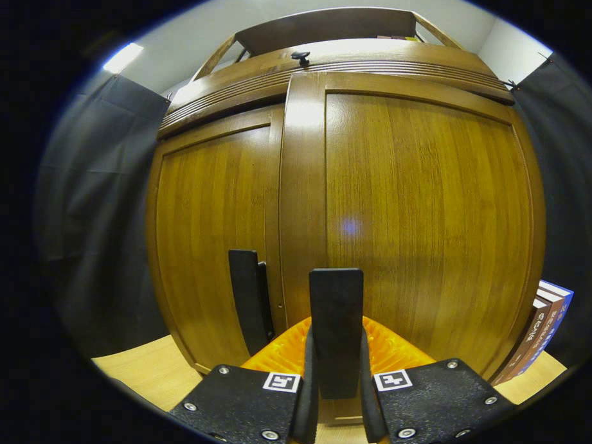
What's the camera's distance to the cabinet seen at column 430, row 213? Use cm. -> About 14.5 centimeters
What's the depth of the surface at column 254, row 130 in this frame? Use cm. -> About 22.9 centimeters
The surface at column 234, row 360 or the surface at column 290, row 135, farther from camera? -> The surface at column 234, row 360
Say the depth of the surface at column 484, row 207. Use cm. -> About 12.9 centimeters
